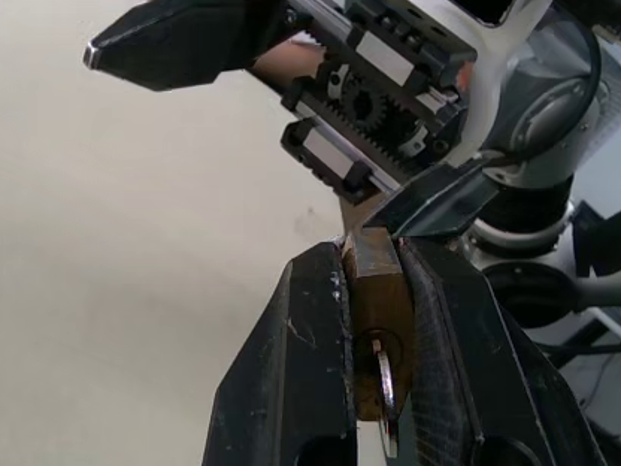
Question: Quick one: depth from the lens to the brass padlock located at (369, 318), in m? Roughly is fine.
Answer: 0.09 meters

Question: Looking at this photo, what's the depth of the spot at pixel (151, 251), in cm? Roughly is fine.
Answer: 29 centimeters

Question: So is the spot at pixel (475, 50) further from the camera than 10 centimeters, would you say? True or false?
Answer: True

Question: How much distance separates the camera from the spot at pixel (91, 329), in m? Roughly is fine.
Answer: 0.23 meters

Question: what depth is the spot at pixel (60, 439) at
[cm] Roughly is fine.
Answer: 19 centimeters

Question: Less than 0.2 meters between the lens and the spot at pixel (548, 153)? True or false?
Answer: False

